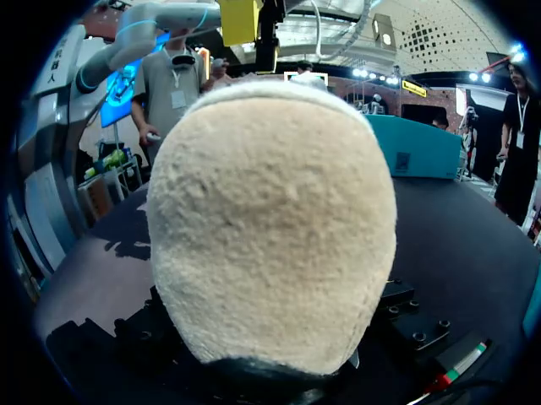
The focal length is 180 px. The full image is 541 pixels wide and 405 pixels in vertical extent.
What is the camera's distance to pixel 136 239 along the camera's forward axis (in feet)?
0.60

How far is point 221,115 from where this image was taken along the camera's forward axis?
4.1 cm

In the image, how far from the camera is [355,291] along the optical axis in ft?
0.15

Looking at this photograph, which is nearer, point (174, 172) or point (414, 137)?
point (174, 172)

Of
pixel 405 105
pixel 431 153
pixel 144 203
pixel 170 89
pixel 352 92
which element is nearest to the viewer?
pixel 144 203

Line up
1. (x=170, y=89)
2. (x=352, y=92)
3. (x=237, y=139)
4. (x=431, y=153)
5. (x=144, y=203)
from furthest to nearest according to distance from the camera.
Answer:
(x=352, y=92), (x=170, y=89), (x=431, y=153), (x=144, y=203), (x=237, y=139)

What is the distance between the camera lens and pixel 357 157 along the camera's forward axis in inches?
1.67

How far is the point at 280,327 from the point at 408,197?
32.1 centimetres

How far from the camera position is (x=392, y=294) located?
0.199 feet

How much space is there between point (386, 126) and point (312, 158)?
15.87 inches

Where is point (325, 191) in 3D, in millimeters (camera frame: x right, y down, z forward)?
(10, -4, 42)

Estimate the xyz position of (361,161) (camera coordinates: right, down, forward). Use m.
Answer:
(0.021, -0.012, 0.043)

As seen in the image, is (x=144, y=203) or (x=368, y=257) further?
(x=144, y=203)

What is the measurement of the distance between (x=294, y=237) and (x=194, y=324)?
0.05 meters

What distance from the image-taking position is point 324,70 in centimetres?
484.4

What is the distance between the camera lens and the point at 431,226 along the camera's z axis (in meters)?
0.18

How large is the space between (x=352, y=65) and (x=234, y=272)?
285.83 inches

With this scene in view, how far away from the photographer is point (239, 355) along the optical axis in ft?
0.14

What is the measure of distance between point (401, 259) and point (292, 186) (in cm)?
16.4

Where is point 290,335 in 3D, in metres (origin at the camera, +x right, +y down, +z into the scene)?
(0.002, 0.039, 0.044)

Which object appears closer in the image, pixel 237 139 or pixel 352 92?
pixel 237 139

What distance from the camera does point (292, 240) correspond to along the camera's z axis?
43 millimetres

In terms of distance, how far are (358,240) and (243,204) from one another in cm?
3.2
